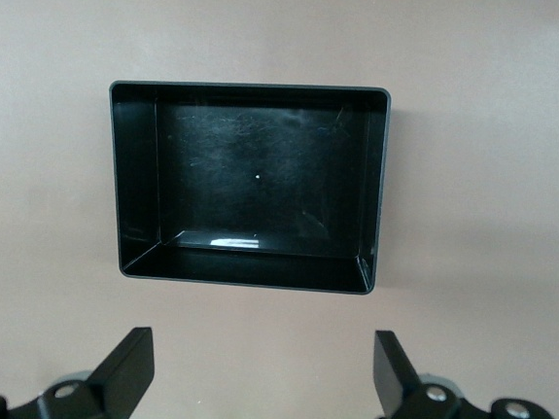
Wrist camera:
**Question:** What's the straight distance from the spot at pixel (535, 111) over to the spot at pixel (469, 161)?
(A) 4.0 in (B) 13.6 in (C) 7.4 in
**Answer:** A

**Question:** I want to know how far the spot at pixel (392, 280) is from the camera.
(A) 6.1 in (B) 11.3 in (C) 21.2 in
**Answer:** C

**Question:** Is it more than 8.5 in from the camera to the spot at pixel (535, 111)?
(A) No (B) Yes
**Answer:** B

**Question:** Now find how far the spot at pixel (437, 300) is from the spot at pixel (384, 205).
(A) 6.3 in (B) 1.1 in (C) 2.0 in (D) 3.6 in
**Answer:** A

